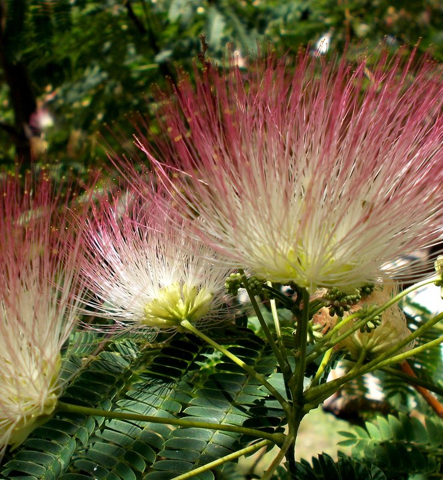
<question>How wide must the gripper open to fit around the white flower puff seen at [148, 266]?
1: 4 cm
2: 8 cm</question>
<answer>1</answer>
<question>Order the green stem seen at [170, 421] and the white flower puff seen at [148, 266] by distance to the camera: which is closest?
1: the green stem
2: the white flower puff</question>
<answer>1</answer>
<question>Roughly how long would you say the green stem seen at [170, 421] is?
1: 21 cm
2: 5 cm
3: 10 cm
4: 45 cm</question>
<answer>2</answer>
